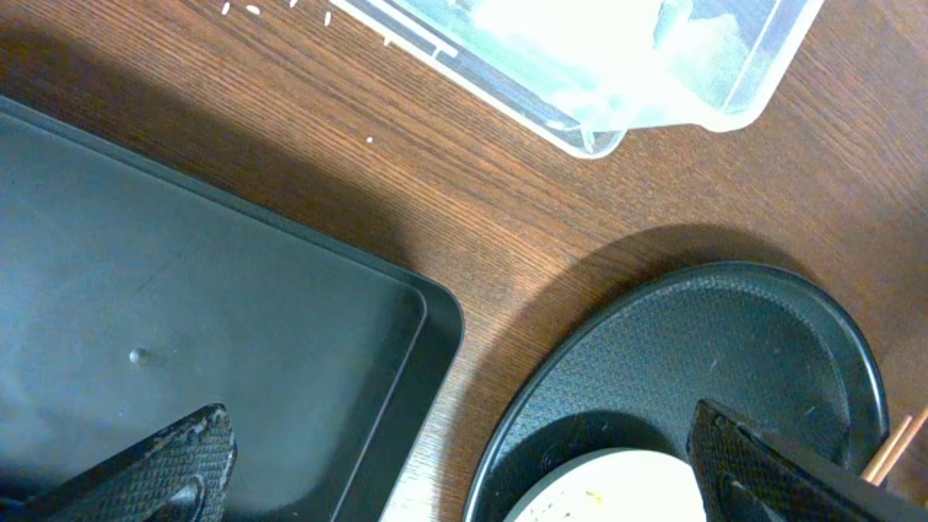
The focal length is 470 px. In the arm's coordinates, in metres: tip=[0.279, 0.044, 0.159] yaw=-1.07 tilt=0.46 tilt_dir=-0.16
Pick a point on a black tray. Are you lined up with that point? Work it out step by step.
Black tray: pixel (730, 334)
Spot straight below the gripper: (373, 292)
Offset right in the image ≈ 0.251 m
Offset up in the image ≈ -0.038 m
Image right, in the arm's axes = (cos(yaw), sin(yaw)) = (cos(-1.07), sin(-1.07)) = (0.480, -0.877)
Image up, in the arm's axes = (-sin(yaw), cos(yaw)) = (0.877, 0.480)
Move = offset right × image right + offset up × image up = 0.251 × (0.480, -0.877) + (-0.038) × (0.877, 0.480) = (0.087, -0.238) m
Goal = tip + move = (0.279, 0.044) + (0.087, -0.238) = (0.366, -0.194) m
Length of the move = √(0.087² + (-0.238)²) = 0.253 m
Lined up (within 0.02 m)? 0.253 ≥ 0.02, so no
